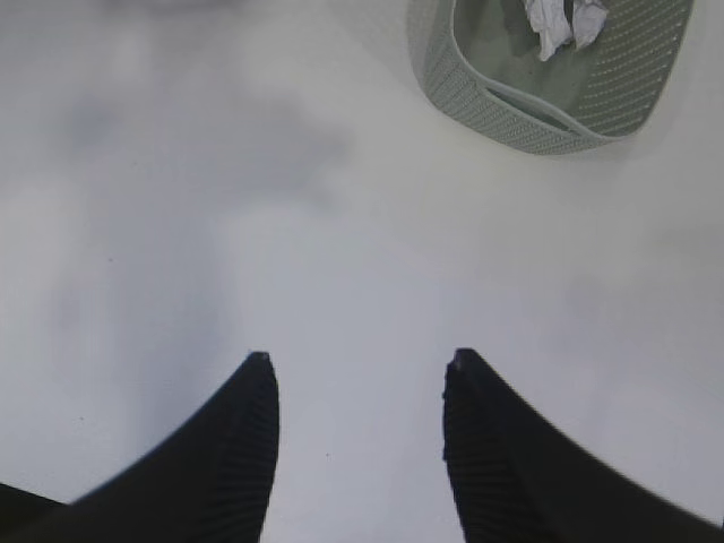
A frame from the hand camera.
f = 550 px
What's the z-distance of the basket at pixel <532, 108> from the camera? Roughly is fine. Approximately 0.35 m
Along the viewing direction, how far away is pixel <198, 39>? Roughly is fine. Approximately 0.40 m
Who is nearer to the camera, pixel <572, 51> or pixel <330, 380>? Pixel <330, 380>
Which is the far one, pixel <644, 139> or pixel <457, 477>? Pixel <644, 139>
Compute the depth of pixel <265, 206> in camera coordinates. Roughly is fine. Approximately 0.39 m
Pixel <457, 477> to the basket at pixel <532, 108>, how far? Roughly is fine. Approximately 0.29 m
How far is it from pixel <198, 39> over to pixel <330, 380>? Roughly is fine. Approximately 0.26 m
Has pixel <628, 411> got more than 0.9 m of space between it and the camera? No
